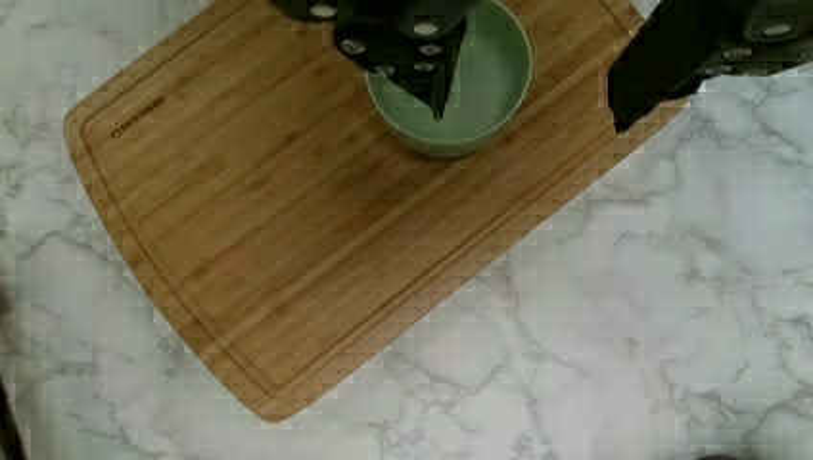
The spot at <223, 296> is 1.5 cm above the counter.
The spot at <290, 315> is 1.5 cm above the counter.
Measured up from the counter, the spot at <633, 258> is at 0.0 cm.
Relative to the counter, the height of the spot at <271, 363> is 1.5 cm.
